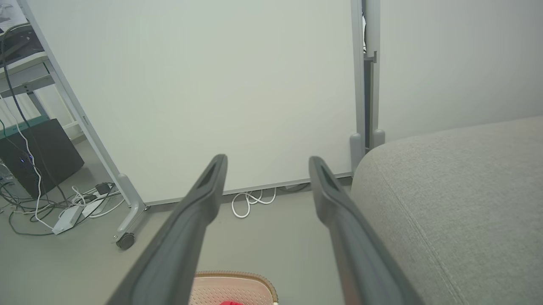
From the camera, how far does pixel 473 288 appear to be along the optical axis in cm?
18.4

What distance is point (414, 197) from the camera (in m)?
0.297

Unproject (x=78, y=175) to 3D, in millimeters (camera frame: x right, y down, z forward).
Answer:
(-1581, 208, 1660)

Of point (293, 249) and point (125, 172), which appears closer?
point (293, 249)

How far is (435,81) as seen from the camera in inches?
25.08

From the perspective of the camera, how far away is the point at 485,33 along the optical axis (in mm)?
563

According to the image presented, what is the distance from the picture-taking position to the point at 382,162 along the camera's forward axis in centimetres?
40.0

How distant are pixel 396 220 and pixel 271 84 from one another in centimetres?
52.2

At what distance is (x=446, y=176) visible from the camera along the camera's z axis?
0.982 feet

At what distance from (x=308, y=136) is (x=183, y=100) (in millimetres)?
454

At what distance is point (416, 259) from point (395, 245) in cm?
4.0

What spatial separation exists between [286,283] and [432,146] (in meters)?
0.491

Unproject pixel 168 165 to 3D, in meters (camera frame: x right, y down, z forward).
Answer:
(-0.411, 0.060, 0.835)

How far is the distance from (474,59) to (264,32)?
642mm

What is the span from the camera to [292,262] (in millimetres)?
619

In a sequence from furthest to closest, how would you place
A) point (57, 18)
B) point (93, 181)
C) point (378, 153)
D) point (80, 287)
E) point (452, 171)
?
point (93, 181)
point (80, 287)
point (57, 18)
point (378, 153)
point (452, 171)

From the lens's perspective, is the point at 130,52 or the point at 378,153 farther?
the point at 130,52

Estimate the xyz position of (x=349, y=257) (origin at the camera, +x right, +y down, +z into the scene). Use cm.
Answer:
(2.4, 3.2, 6.1)

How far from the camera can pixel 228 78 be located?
0.668 metres

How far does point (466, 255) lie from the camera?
207mm

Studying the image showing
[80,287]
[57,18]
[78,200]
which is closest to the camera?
[57,18]

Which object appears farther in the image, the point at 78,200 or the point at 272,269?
the point at 78,200

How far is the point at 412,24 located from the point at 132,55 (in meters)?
0.850
